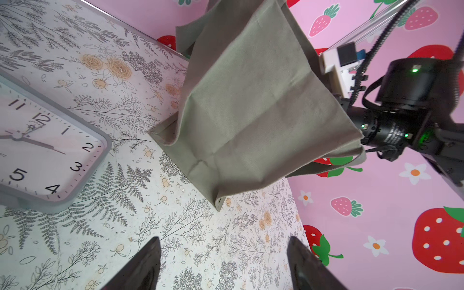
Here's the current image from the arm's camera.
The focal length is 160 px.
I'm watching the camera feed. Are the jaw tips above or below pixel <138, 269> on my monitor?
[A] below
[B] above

B

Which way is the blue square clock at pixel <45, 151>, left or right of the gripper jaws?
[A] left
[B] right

A

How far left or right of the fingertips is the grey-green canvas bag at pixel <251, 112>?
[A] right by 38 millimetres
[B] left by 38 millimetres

A

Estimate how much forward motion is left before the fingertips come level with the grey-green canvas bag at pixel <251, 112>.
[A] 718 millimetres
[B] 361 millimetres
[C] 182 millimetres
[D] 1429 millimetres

C

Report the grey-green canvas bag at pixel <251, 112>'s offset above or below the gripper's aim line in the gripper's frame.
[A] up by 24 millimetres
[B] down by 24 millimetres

A

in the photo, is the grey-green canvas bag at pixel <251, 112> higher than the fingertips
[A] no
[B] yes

B

